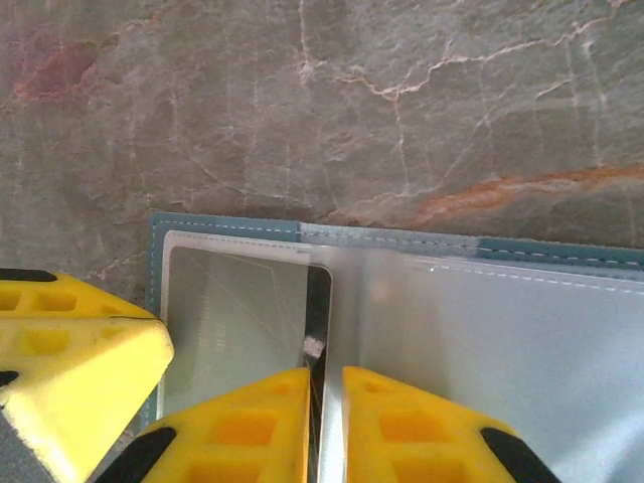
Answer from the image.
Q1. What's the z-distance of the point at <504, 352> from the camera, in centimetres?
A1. 8 centimetres

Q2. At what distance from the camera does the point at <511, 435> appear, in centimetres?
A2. 6 centimetres

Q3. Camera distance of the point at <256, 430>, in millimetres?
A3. 72 millimetres

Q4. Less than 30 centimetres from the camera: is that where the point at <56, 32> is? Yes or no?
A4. yes

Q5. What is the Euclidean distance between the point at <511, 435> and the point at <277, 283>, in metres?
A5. 0.06 metres

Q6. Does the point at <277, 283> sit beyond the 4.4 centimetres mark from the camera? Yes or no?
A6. yes

